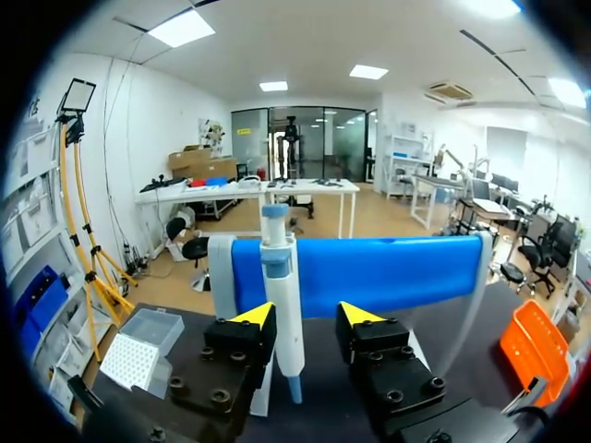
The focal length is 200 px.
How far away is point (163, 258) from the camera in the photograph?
6.191ft

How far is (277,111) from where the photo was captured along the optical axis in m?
4.866

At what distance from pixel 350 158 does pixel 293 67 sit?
3.262 metres

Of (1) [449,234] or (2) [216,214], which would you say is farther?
(2) [216,214]

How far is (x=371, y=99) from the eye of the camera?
4238 millimetres

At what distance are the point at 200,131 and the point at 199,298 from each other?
345.5 centimetres

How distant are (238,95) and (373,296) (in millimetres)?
5602

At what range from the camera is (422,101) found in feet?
10.924

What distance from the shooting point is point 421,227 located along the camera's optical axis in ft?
8.792

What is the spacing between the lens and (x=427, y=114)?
11.341ft

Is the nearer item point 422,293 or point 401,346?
point 401,346

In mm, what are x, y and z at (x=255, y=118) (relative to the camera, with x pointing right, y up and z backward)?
(-1468, 3287, -4925)

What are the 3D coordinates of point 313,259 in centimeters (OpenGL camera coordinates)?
(0.6, -2.3, -15.3)

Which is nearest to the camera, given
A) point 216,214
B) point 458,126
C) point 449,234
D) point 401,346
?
point 401,346

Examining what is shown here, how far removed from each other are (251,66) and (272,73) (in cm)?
56.1

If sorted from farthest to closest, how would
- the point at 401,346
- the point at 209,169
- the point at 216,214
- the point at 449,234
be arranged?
the point at 216,214, the point at 209,169, the point at 449,234, the point at 401,346

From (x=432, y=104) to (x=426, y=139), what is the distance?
1033 millimetres

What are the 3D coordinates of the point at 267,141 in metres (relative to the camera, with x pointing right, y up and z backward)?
(-1.110, 2.596, -5.209)

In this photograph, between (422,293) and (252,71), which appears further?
(252,71)

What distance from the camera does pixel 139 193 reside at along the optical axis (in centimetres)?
148.6

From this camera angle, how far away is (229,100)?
430.6 centimetres

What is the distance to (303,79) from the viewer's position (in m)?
3.271

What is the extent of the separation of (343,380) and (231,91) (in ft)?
17.319
